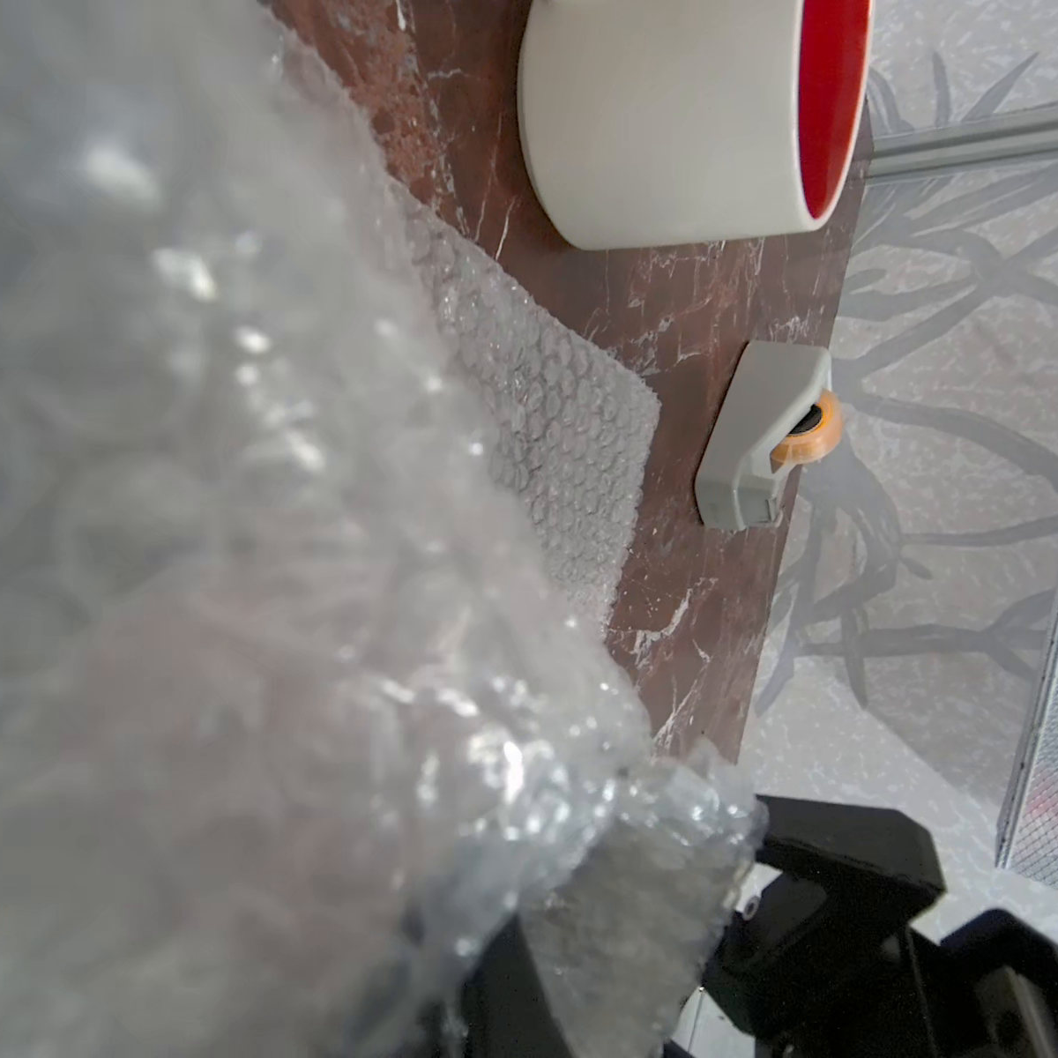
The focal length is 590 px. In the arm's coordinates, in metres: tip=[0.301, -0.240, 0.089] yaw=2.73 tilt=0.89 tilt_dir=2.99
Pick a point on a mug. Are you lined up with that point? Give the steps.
Mug: pixel (686, 104)
Spot straight below the gripper: (208, 694)
Offset right in the image: about 0.114 m
Offset up in the image: about 0.132 m
Image right, in the arm's axes = (cos(yaw), sin(yaw)) = (cos(2.73), sin(2.73)) = (-0.916, 0.400)
Image up, in the arm's axes = (-sin(yaw), cos(yaw)) = (-0.400, -0.916)
Move = offset right * image right + offset up * image up = 0.114 * (-0.916, 0.400) + 0.132 * (-0.400, -0.916) = (-0.157, -0.075) m
Target = tip + move = (0.301, -0.240) + (-0.157, -0.075) = (0.144, -0.315) m
Distance to move = sqrt((-0.157)^2 + (-0.075)^2) = 0.174 m
Lined up (within 0.02 m)? 0.174 >= 0.02, so no
